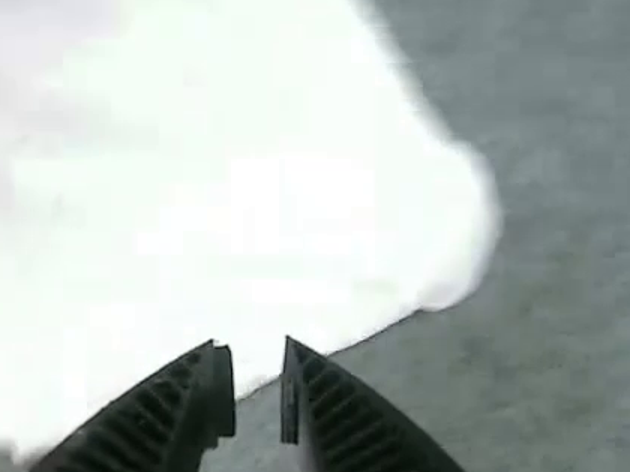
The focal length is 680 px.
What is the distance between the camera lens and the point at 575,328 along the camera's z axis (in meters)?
0.304

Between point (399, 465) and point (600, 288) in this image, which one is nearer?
point (399, 465)

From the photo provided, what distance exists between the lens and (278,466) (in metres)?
0.286

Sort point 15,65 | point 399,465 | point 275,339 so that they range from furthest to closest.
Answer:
point 275,339
point 15,65
point 399,465

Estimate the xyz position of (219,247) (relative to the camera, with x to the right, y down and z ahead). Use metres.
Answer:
(-0.036, 0.005, 0.259)

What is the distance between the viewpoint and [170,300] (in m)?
0.259

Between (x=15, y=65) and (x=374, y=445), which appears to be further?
(x=15, y=65)

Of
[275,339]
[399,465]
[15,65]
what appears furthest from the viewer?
[275,339]

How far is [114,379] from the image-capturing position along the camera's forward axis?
26.1cm

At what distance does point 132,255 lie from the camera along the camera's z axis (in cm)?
25.2

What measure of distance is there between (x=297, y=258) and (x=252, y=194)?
31mm

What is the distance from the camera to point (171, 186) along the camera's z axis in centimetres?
25.0

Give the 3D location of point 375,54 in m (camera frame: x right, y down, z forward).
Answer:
(0.022, -0.067, 0.257)

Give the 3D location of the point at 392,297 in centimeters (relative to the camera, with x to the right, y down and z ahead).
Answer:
(3.1, 2.5, 28.0)

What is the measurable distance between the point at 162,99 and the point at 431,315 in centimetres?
13.8

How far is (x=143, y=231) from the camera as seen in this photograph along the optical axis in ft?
0.823

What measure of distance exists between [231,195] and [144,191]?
3.2cm

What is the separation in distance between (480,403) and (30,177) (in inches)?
8.17

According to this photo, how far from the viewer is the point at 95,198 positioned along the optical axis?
0.802 ft

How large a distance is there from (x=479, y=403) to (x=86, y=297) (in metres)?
0.173

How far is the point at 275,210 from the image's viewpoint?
0.855 feet

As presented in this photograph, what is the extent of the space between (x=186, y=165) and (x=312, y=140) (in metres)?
0.048

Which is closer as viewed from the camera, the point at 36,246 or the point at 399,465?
the point at 399,465
